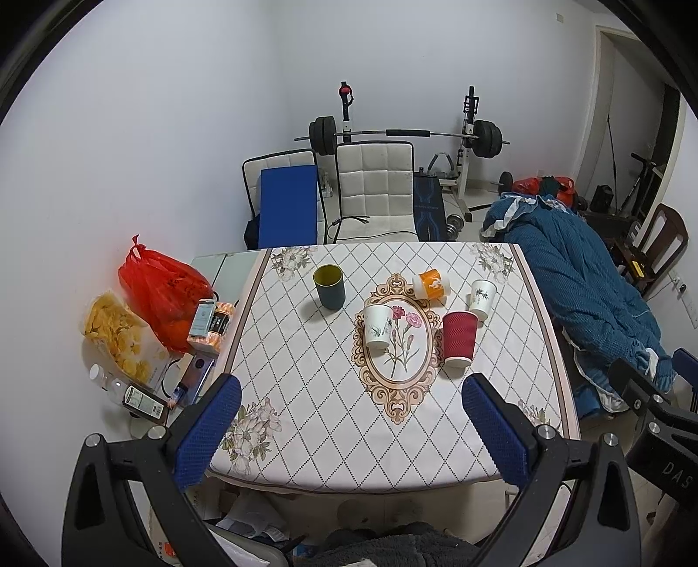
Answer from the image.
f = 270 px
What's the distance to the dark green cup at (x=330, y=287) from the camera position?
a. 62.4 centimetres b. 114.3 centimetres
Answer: a. 62.4 centimetres
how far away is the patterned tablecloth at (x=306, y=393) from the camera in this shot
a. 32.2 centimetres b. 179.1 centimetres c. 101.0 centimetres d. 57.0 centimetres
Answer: d. 57.0 centimetres
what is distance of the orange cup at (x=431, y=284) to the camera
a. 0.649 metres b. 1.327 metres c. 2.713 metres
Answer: a. 0.649 metres
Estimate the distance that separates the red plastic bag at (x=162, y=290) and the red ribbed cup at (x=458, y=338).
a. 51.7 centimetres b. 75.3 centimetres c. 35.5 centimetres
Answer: b. 75.3 centimetres
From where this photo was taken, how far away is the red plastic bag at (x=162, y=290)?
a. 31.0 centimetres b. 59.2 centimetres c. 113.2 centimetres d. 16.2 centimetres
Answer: b. 59.2 centimetres
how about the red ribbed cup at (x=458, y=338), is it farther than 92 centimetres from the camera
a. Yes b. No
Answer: b. No
